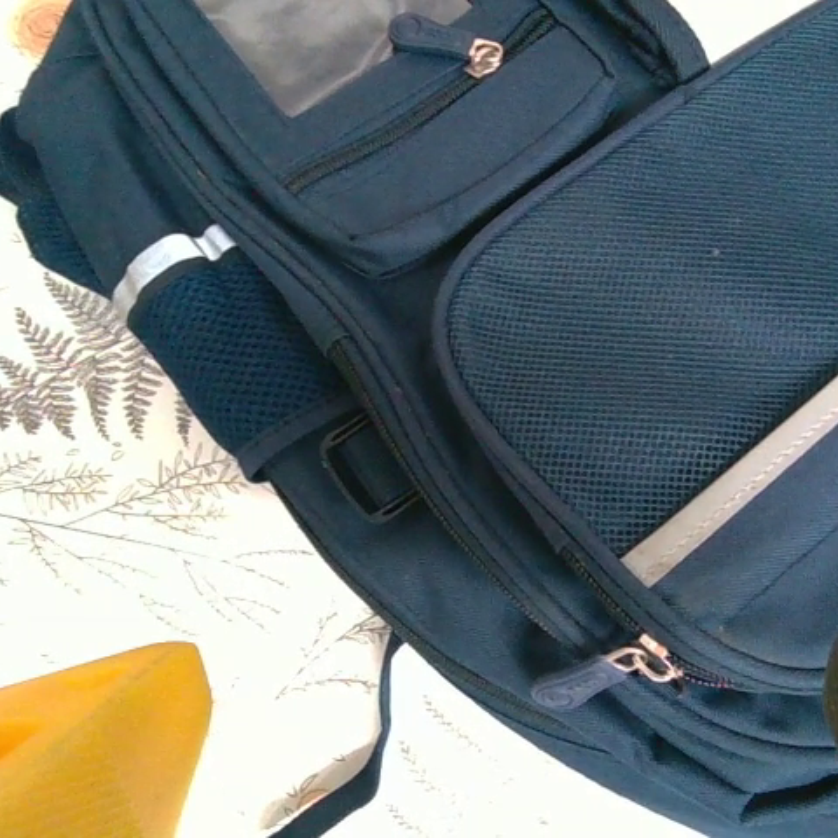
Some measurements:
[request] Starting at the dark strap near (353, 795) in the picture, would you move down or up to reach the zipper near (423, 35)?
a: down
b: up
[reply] b: up
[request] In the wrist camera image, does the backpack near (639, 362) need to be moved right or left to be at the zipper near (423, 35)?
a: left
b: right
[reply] a: left
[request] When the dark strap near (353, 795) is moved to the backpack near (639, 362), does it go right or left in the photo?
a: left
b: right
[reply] b: right
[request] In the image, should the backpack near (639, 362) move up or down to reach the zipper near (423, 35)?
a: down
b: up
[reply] b: up
